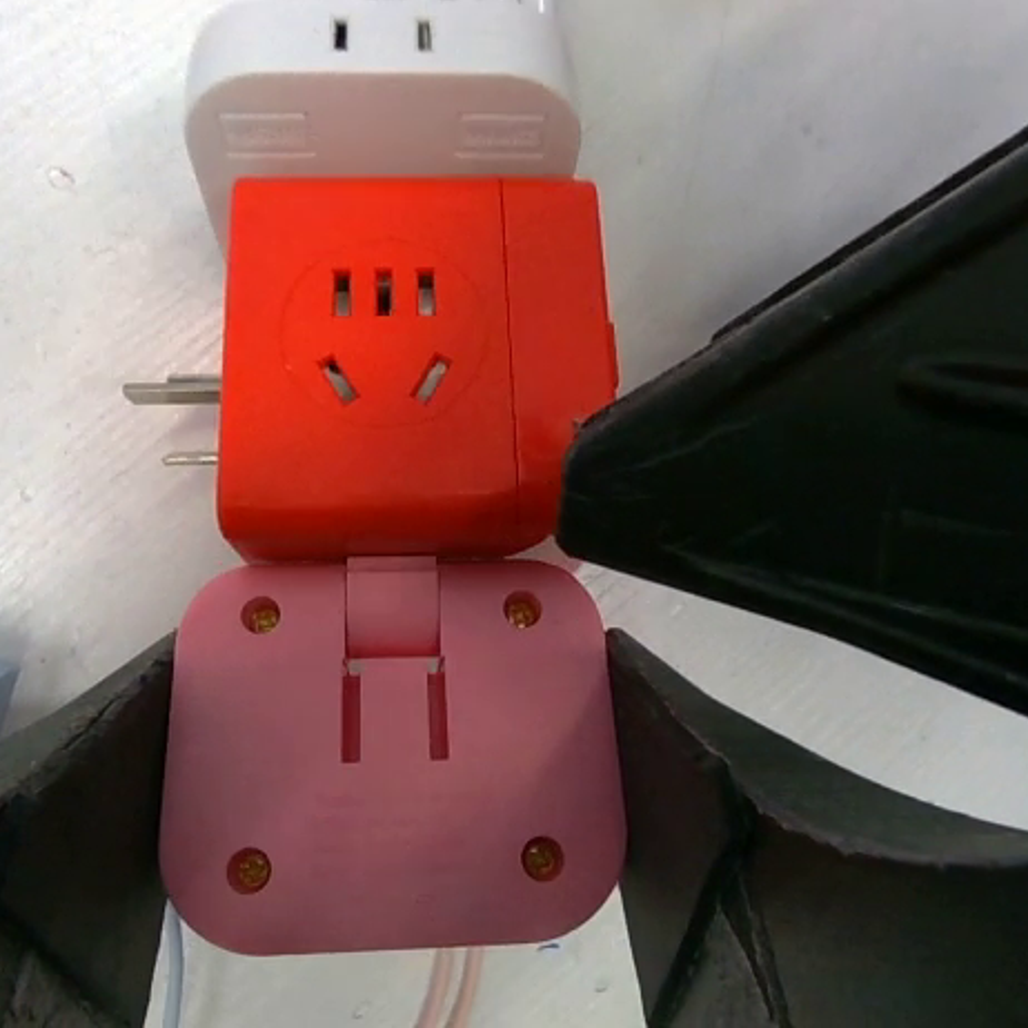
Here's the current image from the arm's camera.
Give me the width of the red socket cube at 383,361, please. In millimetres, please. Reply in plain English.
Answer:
The breadth of the red socket cube at 383,361 is about 57 mm.
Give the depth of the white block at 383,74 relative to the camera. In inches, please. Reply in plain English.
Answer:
The white block at 383,74 has a depth from the camera of 4.7 in.
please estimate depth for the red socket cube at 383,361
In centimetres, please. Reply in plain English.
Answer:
The camera is separated from the red socket cube at 383,361 by 12.6 cm.
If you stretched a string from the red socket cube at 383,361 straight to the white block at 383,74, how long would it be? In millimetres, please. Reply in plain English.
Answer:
The estimated distance from the white block at 383,74 to the red socket cube at 383,361 is 39 mm.
